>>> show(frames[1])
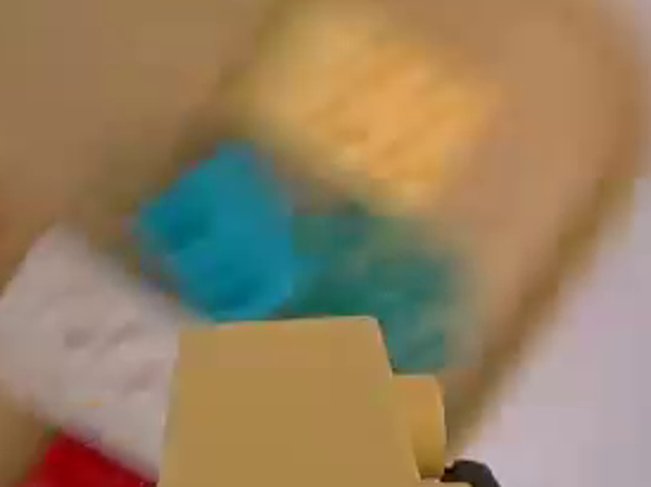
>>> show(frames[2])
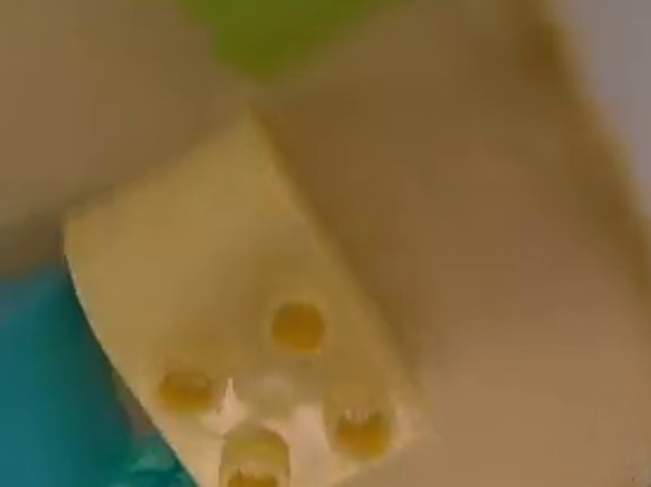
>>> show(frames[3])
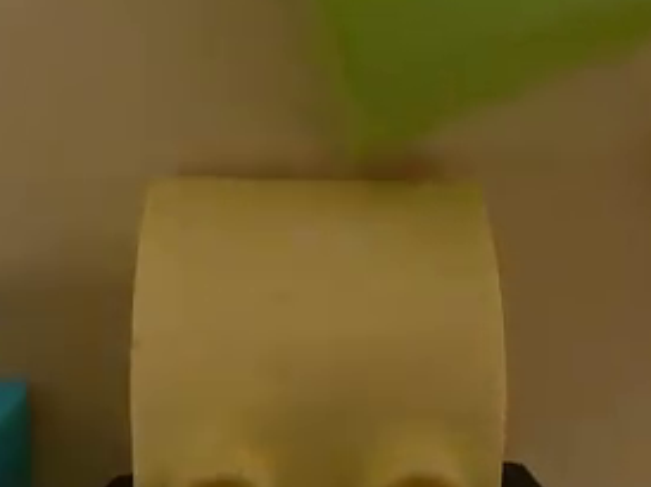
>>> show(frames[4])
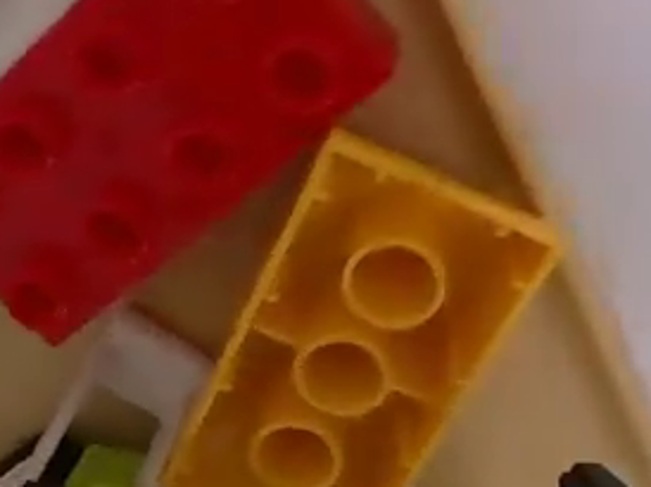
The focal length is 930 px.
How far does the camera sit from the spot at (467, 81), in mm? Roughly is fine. approx. 134 mm
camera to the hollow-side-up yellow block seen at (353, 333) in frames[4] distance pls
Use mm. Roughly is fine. approx. 129 mm
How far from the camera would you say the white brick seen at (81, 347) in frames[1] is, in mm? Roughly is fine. approx. 190 mm
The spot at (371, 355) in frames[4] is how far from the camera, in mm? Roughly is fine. approx. 134 mm
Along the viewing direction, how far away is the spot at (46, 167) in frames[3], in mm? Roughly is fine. approx. 95 mm
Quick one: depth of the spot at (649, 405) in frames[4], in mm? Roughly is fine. approx. 159 mm
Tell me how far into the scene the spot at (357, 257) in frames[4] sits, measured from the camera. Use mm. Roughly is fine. approx. 126 mm
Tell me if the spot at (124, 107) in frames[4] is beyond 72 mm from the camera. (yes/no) yes
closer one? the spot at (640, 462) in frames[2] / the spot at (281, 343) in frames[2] the spot at (281, 343) in frames[2]
